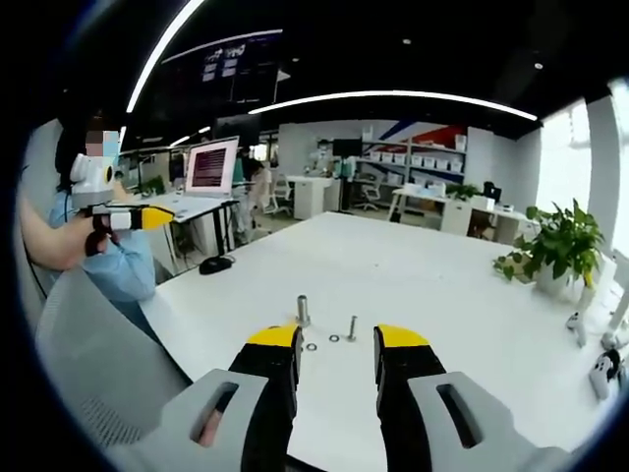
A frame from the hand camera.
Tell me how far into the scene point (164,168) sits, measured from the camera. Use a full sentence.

Point (164,168) lies at roughly 3.907 m from the camera.

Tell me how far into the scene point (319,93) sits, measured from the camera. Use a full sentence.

Point (319,93) lies at roughly 4.216 m from the camera.

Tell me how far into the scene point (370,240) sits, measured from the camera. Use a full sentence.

Point (370,240) lies at roughly 0.899 m from the camera.

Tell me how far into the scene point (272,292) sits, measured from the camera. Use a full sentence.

Point (272,292) lies at roughly 0.500 m from the camera.

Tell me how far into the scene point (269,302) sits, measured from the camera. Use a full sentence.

Point (269,302) lies at roughly 0.460 m from the camera.

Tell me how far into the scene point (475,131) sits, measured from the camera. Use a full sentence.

Point (475,131) lies at roughly 4.016 m from the camera.

